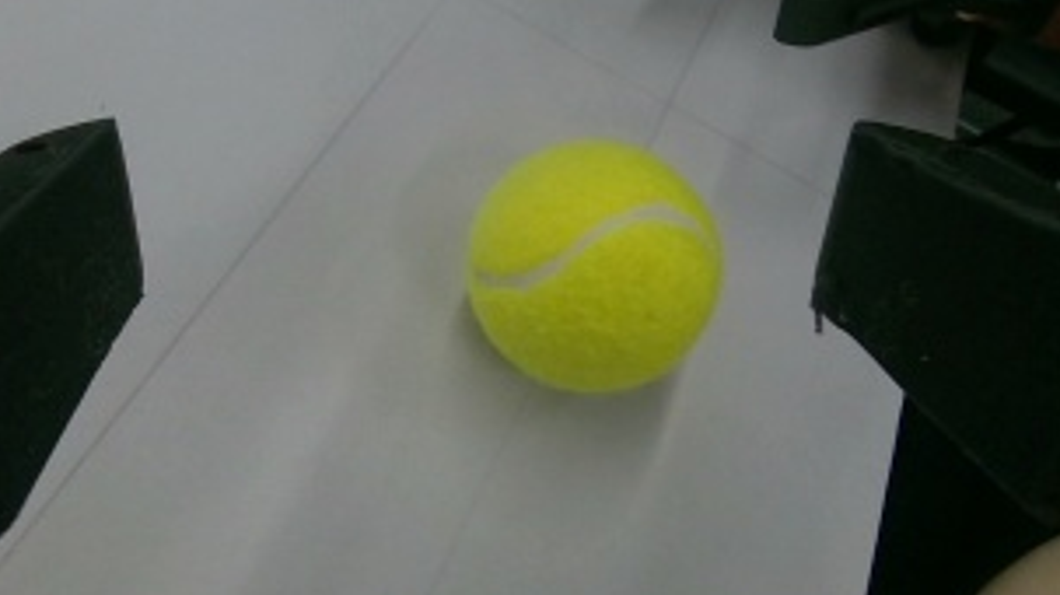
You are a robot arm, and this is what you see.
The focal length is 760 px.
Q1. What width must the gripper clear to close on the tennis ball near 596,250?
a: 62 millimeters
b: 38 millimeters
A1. a

